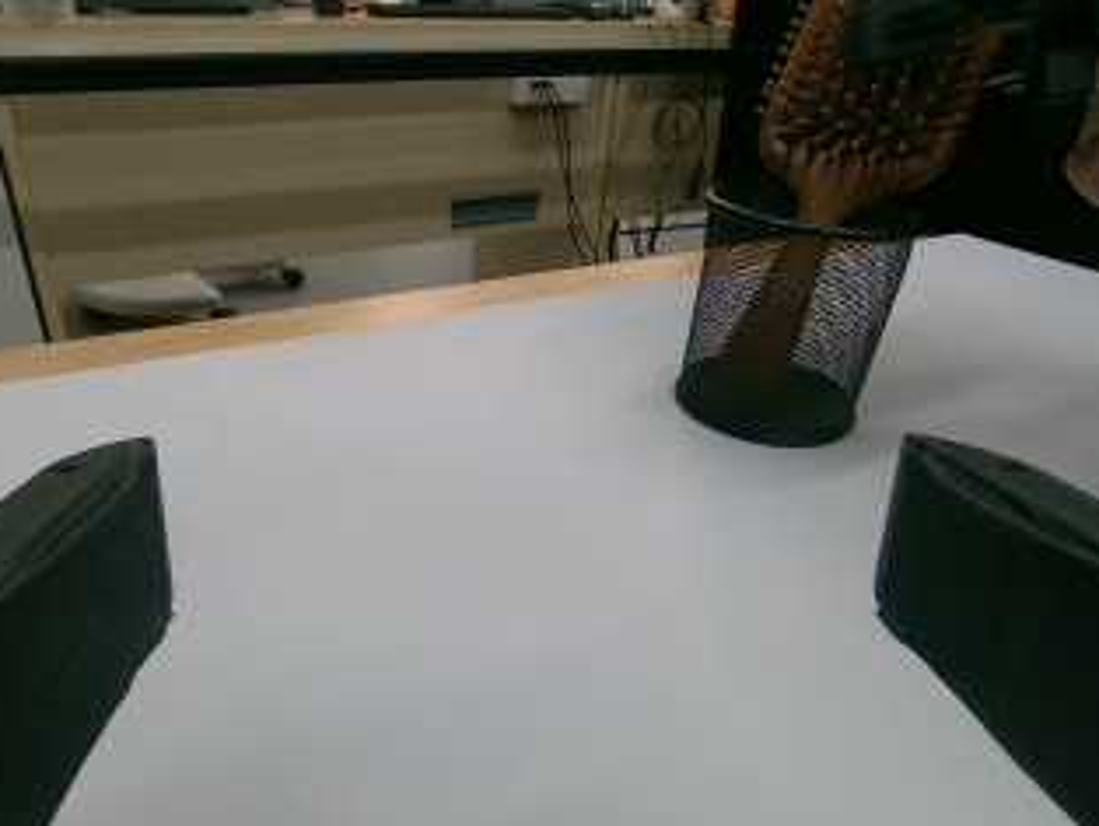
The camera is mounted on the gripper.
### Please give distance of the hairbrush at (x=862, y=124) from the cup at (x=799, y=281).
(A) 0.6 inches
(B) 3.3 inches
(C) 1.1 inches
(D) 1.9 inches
(B) 3.3 inches

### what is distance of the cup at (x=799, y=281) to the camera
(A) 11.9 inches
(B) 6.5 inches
(A) 11.9 inches

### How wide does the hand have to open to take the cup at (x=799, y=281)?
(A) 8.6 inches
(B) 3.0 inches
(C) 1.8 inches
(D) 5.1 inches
(B) 3.0 inches

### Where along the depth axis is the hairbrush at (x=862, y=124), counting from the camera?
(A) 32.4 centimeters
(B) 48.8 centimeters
(A) 32.4 centimeters

